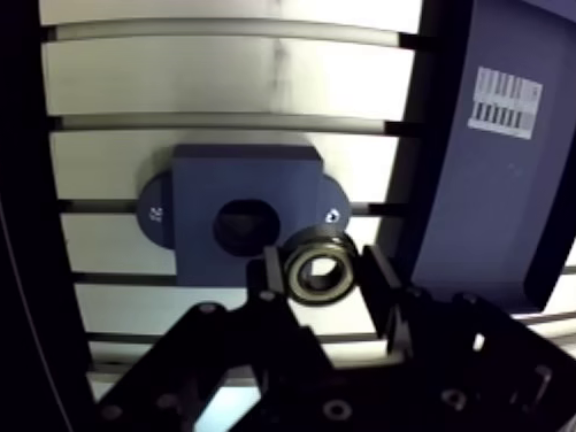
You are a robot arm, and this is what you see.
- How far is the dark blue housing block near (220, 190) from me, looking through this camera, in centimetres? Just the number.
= 21.5
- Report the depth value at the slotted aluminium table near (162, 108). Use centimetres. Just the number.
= 21.6
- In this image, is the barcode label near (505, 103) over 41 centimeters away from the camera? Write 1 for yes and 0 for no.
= 0
